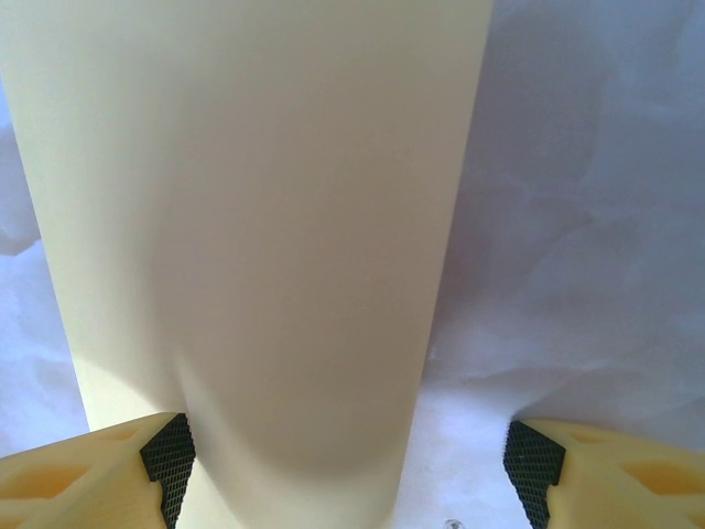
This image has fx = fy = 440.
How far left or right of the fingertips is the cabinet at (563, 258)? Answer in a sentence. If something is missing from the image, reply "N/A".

N/A

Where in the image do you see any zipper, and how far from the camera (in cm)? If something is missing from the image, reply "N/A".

N/A

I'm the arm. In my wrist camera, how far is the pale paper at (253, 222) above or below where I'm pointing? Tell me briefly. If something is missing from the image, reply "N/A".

4.4 cm up in the tool frame.

